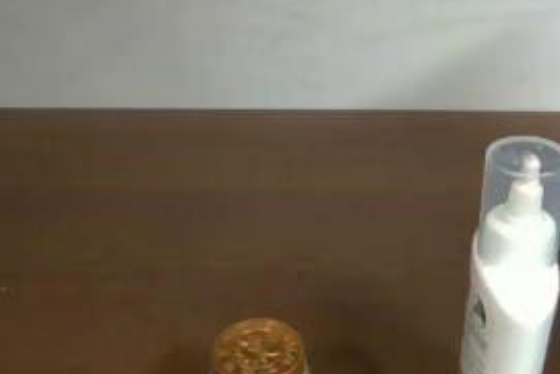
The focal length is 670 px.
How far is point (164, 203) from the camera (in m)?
0.487
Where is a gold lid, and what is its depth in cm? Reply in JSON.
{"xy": [259, 362], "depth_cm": 27.4}
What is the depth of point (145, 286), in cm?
40.4
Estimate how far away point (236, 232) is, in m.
0.453
